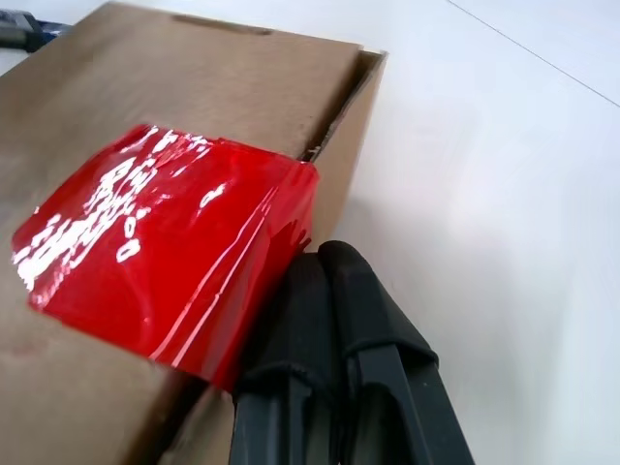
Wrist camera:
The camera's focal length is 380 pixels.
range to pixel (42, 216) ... 0.075 meters
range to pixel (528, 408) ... 0.126 meters
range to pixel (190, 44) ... 0.120 meters
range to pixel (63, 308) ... 0.064 meters
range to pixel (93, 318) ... 0.062 meters
